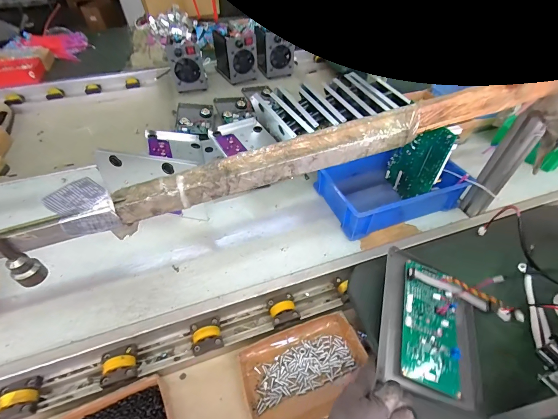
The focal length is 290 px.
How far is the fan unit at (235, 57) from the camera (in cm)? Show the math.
Endpoints: (234, 36), (234, 84)
Real size: about 19.2 cm
Size in the image = 84 - 36 = 48 px
Distance = focal length * real size / size in the image = 290 * 19.2 / 48 = 116.0 cm
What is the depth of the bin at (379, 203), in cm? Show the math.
Endpoints: (340, 226), (468, 184)
Real size: about 31.7 cm
Size in the image = sqrt((468 - 340)^2 + (226 - 184)^2) = 135 px
Distance = focal length * real size / size in the image = 290 * 31.7 / 135 = 68.1 cm
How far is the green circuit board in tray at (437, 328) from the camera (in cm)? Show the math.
Endpoints: (390, 247), (484, 418)
Real size: about 32.0 cm
Size in the image = sqrt((484 - 390)^2 + (418 - 247)^2) = 195 px
Distance = focal length * real size / size in the image = 290 * 32.0 / 195 = 47.6 cm
